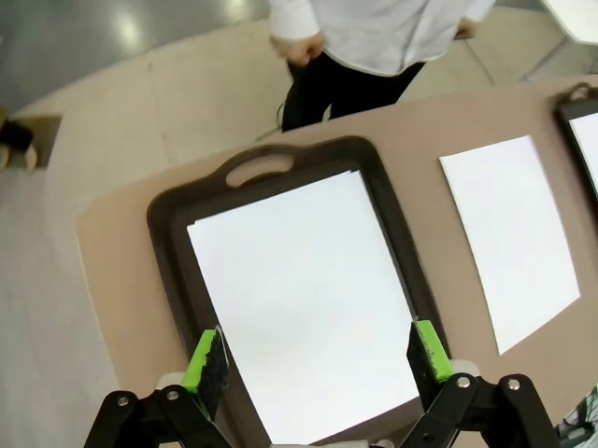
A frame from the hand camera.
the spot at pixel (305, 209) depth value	40.3 cm
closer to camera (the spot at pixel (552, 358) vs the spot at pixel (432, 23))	the spot at pixel (552, 358)
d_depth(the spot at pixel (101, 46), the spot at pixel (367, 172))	91.2 cm
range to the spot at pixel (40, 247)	114.1 cm
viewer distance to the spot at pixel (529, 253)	42.9 cm
